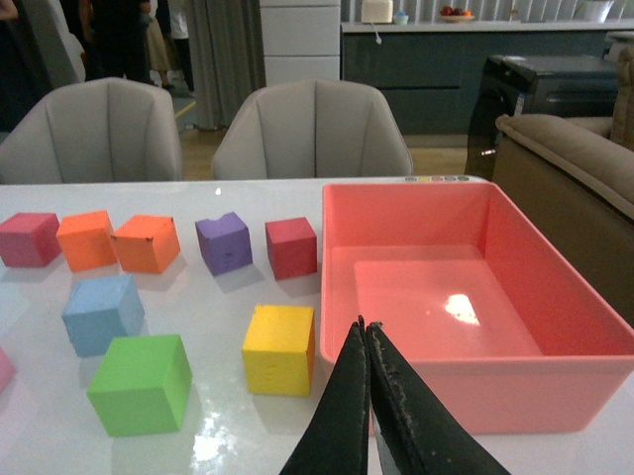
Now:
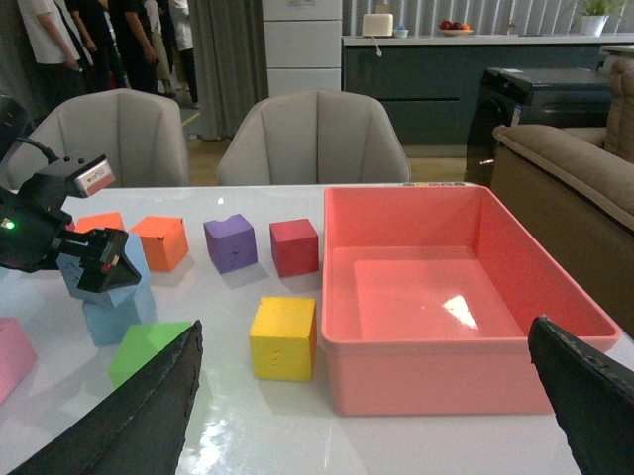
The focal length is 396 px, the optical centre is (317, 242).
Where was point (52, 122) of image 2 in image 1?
[38, 112]
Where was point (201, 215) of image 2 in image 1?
[194, 212]
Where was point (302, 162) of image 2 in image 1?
[300, 155]
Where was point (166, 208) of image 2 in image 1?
[158, 204]
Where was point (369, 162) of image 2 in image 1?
[370, 155]
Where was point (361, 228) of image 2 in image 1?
[361, 226]
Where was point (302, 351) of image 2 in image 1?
[299, 366]
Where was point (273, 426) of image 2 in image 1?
[269, 447]
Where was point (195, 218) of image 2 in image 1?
[187, 215]
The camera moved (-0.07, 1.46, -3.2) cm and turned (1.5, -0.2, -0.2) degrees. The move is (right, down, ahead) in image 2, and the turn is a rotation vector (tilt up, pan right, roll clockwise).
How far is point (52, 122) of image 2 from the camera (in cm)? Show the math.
Match in image 1: (38, 112)
Lens distortion: small
With the camera's turn undone = (38, 112) rotated by (-1.5, 0.2, 0.2) degrees = (43, 123)
Shift in x = 43 − 52 = -9 px, too small to triangulate
Depth by eye ≈ 98.7 cm
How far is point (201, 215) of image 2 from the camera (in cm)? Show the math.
Match in image 1: (194, 212)
Lens distortion: small
With the camera's turn undone = (194, 212) rotated by (-1.5, 0.2, 0.2) degrees = (196, 222)
Shift in y = 222 − 215 = 7 px, too small to triangulate
Depth by eye ≈ 76.1 cm
